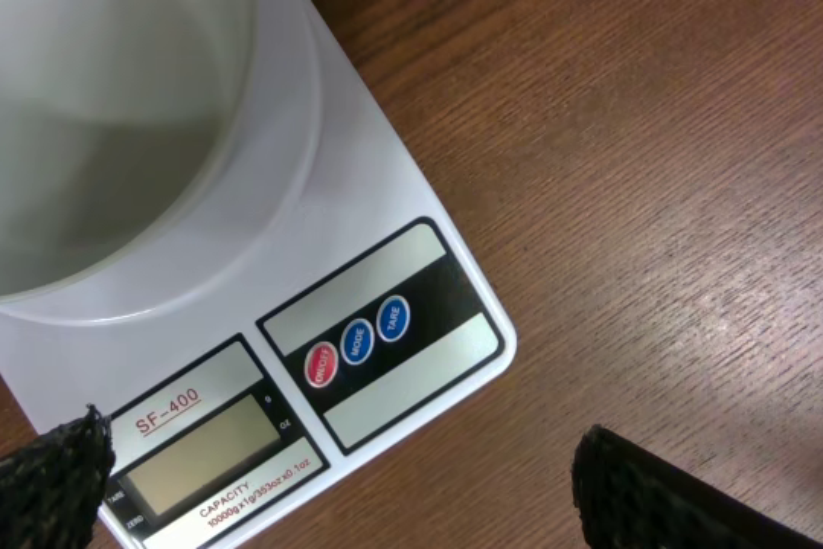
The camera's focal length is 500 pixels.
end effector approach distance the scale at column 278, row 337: 68 mm.
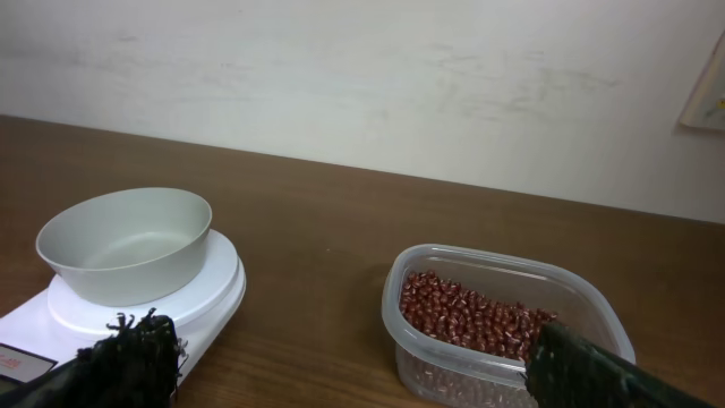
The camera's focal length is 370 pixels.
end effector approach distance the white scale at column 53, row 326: 135 mm.
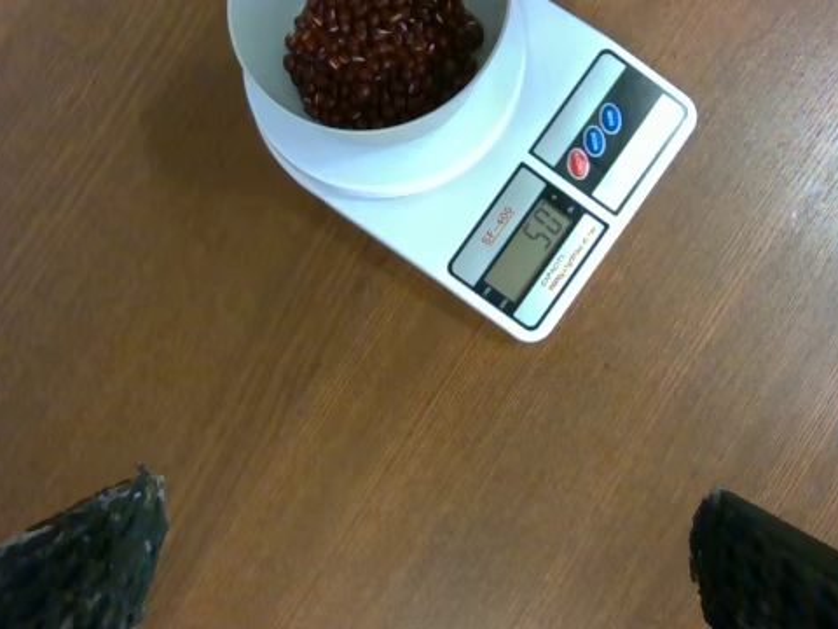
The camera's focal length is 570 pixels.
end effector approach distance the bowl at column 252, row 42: 206 mm.
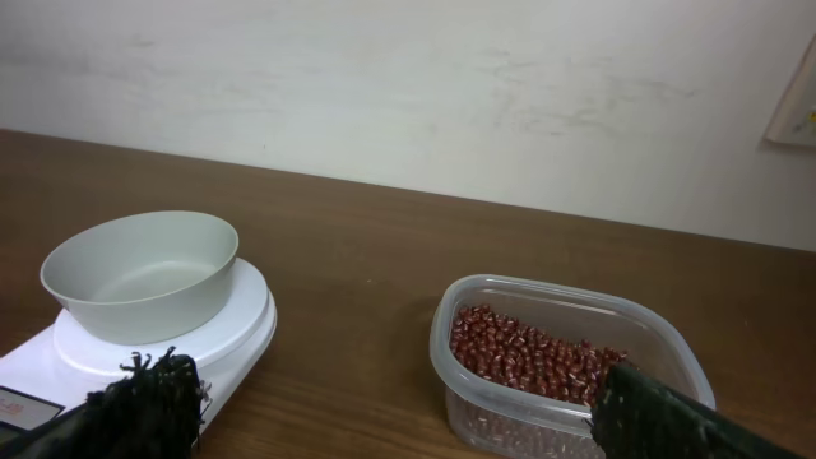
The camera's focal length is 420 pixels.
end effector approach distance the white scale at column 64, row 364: 134 mm.
